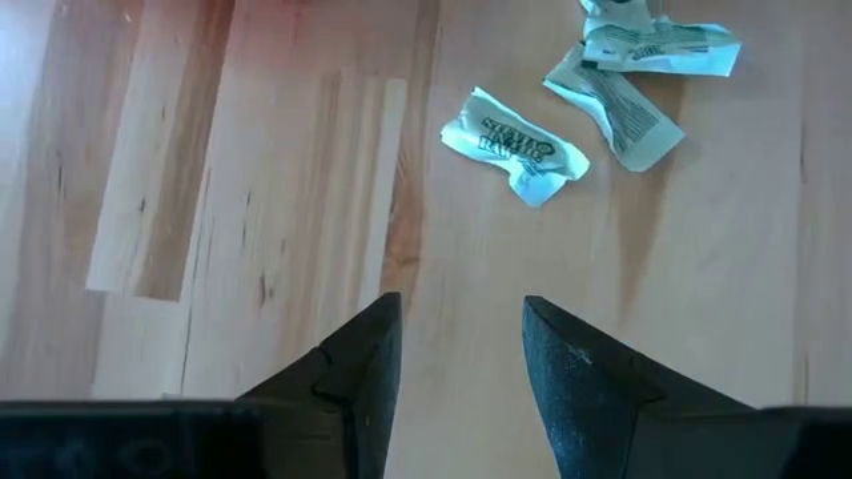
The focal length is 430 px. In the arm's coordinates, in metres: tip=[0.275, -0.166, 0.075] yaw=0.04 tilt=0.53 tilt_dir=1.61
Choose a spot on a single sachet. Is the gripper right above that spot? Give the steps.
Single sachet: at (513, 137)
Going straight down, the gripper lands at: (454, 319)
Offset right in the image ≈ 0.025 m
Offset up in the image ≈ 0.075 m
Image right, in the arm's axes = (cos(yaw), sin(yaw)) = (cos(0.04), sin(0.04)) = (0.999, 0.040)
Image up, in the arm's axes = (-sin(yaw), cos(yaw)) = (-0.040, 0.999)
Move = offset right × image right + offset up × image up = 0.025 × (0.999, 0.040) + 0.075 × (-0.040, 0.999) = (0.022, 0.076) m
Target = tip + move = (0.275, -0.166) + (0.022, 0.076) = (0.297, -0.090) m
Length of the move = √(0.022² + 0.076²) = 0.079 m
Lined up (within 0.02 m)? 0.079 ≥ 0.02, so no
